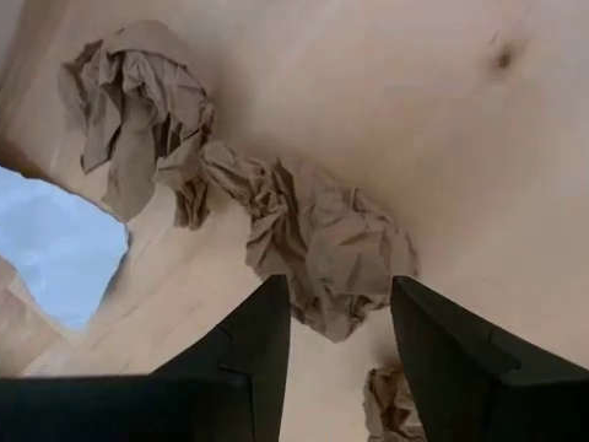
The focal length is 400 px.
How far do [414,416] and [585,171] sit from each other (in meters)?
0.10

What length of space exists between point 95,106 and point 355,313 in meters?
0.11

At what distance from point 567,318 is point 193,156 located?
0.468ft

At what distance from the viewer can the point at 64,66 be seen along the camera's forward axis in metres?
0.14

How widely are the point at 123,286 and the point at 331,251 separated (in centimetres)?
11.1

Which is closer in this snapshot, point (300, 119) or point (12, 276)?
point (300, 119)

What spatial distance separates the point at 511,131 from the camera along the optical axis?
125 millimetres

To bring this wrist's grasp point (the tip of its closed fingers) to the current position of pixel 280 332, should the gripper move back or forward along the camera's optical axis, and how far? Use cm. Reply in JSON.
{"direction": "back", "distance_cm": 2.3}

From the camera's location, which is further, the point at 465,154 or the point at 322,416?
the point at 322,416

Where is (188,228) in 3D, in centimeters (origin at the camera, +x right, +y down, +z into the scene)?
(-4.3, 0.3, 16.2)

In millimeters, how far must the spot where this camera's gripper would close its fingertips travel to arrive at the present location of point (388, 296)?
13

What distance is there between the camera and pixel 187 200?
144 mm

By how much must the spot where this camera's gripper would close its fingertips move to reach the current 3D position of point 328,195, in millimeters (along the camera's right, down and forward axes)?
(-3, -28, 16)

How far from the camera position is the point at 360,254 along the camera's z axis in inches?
4.36

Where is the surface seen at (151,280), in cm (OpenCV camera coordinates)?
(-6.2, 2.6, 17.3)

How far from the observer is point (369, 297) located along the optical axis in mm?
114

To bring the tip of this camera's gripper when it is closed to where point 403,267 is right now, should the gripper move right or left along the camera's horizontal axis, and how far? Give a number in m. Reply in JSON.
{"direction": "right", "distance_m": 0.019}

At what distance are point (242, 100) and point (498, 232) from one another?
101 mm

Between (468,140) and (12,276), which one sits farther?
(12,276)

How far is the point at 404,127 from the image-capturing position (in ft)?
0.43

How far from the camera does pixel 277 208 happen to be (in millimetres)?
124

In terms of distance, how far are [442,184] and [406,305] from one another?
61mm

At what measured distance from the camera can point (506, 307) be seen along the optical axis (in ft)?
0.46

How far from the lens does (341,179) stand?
14.2 centimetres

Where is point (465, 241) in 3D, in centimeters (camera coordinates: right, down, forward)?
(6.1, 0.7, 13.8)
